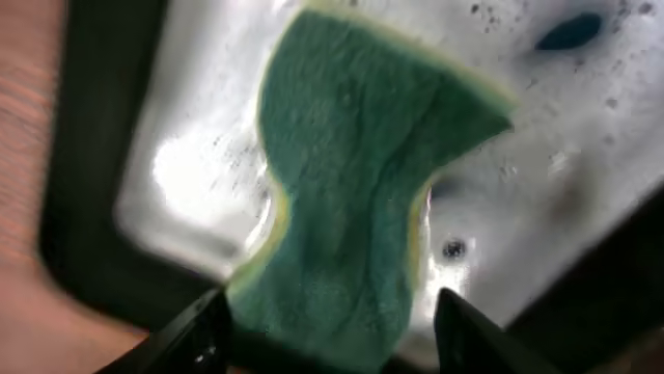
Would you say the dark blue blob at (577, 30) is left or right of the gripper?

Right

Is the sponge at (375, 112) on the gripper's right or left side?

Right

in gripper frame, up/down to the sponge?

5 centimetres up

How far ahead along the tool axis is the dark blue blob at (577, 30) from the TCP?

~4 centimetres

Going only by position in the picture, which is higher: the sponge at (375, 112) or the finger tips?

The sponge at (375, 112)

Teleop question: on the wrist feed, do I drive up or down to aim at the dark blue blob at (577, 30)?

Up

